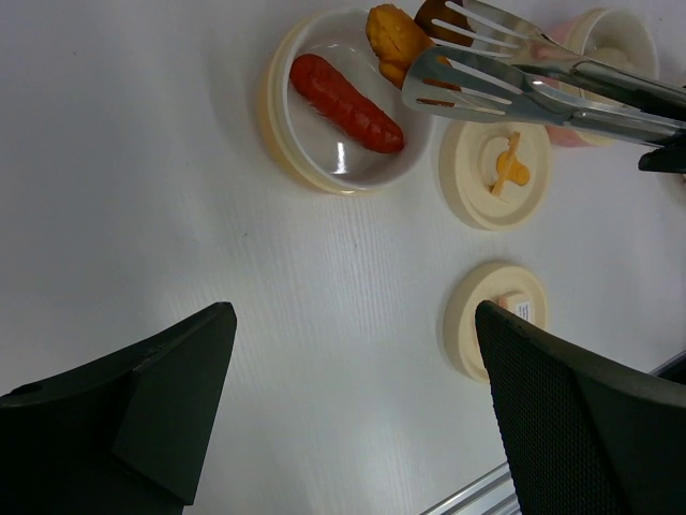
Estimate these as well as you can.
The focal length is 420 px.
open gripper how much for the red-orange sausage? I need it in cm. Number only.
Answer: 2.5
